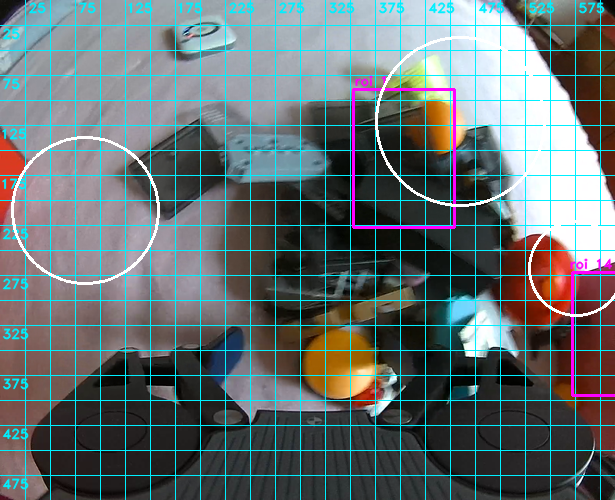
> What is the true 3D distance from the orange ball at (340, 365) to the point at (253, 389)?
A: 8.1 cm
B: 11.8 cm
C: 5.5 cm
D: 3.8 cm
C
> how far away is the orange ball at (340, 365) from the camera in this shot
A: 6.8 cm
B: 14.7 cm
B
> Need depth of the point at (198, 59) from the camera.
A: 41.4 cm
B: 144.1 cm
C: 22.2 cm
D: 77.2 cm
C
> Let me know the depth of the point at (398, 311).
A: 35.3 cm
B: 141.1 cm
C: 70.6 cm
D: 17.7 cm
D
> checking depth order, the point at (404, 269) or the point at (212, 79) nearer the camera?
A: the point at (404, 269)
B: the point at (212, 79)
A
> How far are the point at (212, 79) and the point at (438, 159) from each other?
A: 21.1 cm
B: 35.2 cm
A
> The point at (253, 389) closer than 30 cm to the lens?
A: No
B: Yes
B
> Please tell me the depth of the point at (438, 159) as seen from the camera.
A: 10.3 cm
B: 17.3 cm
B
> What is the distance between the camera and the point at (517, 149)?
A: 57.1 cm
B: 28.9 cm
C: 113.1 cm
B
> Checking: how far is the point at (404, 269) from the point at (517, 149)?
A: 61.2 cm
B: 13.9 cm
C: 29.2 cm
C
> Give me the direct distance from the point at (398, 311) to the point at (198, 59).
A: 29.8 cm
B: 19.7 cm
A
